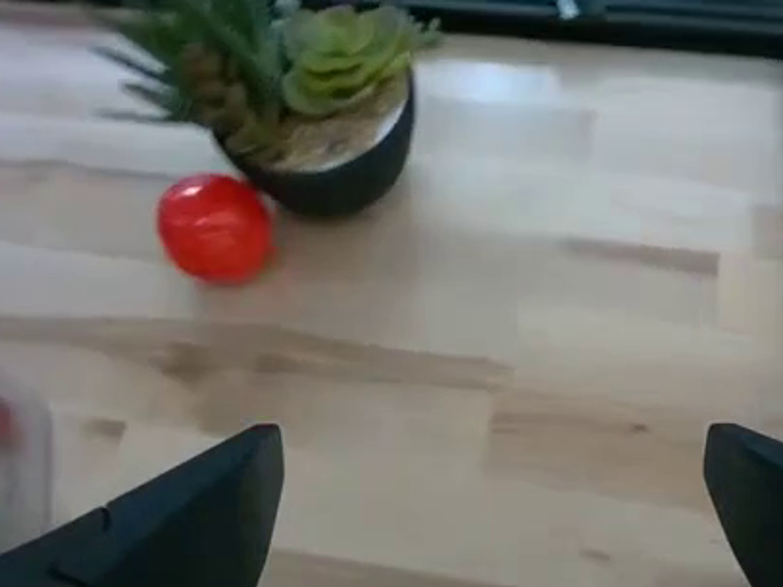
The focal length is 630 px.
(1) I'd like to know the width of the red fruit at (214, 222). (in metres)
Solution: 0.053 metres
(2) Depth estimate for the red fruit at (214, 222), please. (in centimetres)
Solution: 29.8 centimetres
